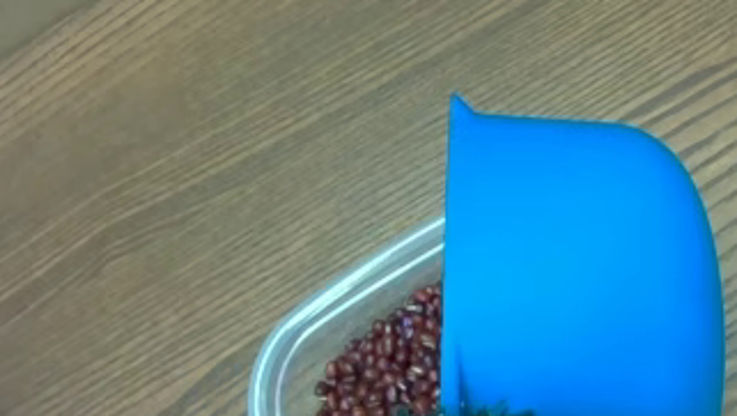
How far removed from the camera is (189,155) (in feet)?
1.400

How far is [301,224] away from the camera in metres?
0.390

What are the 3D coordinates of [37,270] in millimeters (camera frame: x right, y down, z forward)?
(-178, 33, 434)

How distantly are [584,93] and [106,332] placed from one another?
274 millimetres

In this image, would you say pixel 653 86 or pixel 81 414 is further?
pixel 81 414

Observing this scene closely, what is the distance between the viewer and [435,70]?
1.290 feet

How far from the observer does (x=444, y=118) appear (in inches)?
15.07

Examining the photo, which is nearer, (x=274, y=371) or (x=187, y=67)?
(x=274, y=371)

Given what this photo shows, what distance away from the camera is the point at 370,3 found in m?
0.420

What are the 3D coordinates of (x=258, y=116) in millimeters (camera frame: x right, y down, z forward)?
(-59, -51, 420)

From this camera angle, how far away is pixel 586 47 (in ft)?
1.210

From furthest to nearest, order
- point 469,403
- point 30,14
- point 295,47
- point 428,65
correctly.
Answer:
point 30,14
point 295,47
point 428,65
point 469,403

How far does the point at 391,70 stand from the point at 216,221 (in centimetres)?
12.3

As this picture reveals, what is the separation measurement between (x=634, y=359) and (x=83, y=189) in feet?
1.303

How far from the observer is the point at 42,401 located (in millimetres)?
407

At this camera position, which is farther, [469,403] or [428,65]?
[428,65]

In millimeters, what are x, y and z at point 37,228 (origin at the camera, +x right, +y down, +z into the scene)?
(-182, 11, 443)

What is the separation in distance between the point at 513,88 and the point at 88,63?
10.28 inches

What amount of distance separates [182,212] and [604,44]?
240mm

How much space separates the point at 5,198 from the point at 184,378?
0.165 meters

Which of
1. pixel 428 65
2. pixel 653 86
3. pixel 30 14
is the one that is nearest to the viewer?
pixel 653 86

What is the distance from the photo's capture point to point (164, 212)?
16.52 inches

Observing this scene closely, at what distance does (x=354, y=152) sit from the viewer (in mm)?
393
